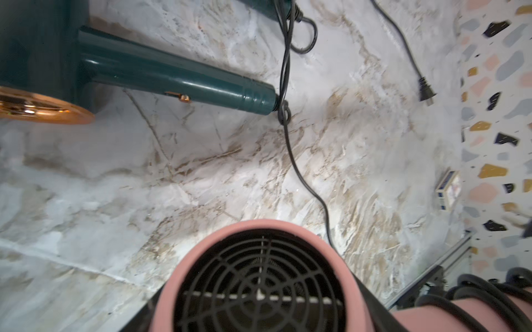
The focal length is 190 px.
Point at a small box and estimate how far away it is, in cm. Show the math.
Pixel: (449, 187)
Endpoints: (440, 208), (457, 170)
Apparent size = √((457 − 440)² + (208 − 170)²) = 42 px
Physical size ≈ 10.3 cm
Depth = focal length × physical size ÷ apparent size = 190 × 10.3 ÷ 42 = 46.6 cm
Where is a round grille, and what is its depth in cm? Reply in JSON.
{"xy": [261, 282], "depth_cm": 7.1}
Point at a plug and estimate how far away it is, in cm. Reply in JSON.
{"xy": [427, 93], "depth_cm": 40.2}
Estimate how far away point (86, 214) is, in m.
0.163
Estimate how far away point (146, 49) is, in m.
0.146
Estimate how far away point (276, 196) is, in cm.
25.1
